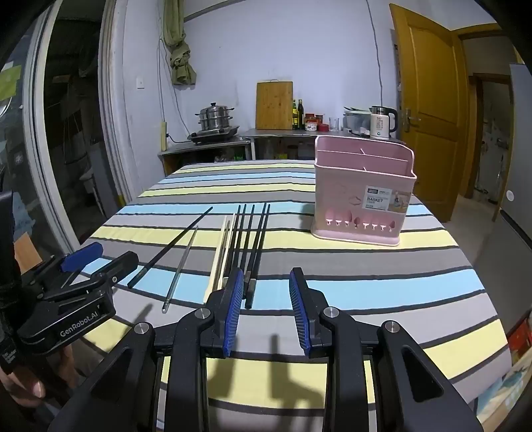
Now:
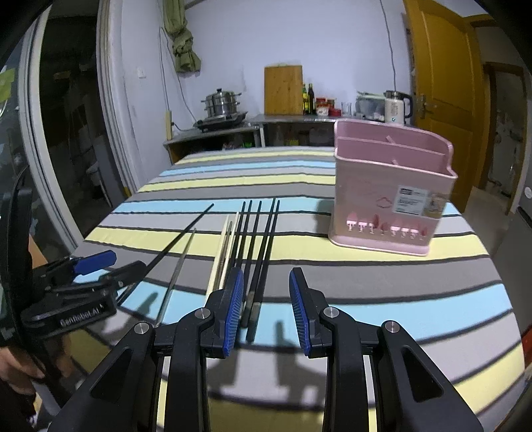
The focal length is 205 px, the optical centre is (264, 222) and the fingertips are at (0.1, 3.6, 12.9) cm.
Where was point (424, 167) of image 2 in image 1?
[390, 171]
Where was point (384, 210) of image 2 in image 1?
[356, 207]
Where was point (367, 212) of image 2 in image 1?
[341, 209]
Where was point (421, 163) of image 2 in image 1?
[388, 168]
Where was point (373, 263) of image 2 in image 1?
[349, 250]
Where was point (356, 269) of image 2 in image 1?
[334, 255]
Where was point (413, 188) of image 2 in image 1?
[379, 188]
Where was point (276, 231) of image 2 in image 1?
[267, 227]
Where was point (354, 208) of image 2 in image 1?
[331, 206]
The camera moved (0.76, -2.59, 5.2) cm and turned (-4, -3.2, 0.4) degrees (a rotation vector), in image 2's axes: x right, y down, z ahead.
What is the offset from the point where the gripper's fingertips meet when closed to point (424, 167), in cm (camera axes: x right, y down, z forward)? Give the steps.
Same point in image 1: (390, 171)
Lens distortion: too large to triangulate
Depth ≈ 18.1 cm
Right of the camera ≈ 19.0 cm
Down from the camera ≈ -6.6 cm
From the fingertips = (right, down, depth) - fingertips = (19.0, -6.6, 18.1) - (0.1, 3.6, 12.9) = (18.9, -10.2, 5.2) cm
If I closed now, would that point be between the fingertips? no
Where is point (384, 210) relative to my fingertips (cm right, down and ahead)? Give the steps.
Same point in image 1: (356, 207)
Lens distortion: large, but it has little effect on this depth
With the camera's turn undone = (356, 207) rotated by (4, 3.2, -0.4) degrees = (371, 191)
Parallax in y = 191 - 210 = -19 px
Pixels from centre = 191 - 222 = -31 px
Depth = (focal length · move down - pixels from centre · move ahead) / parallax = (205 · (-2.59) - (-31) · 5.2) / (-19) = (-530.95 - (-161.2)) / (-19) = -369.75 / (-19) = 19.5 cm
Right of the camera ≈ 13.1 cm
Down from the camera ≈ -1.3 cm
From the fingertips = (right, down, depth) - fingertips = (13.1, -1.3, 19.5) - (0.1, 3.6, 12.9) = (13.0, -4.9, 6.6) cm
If I closed now, would that point be between the fingertips? no
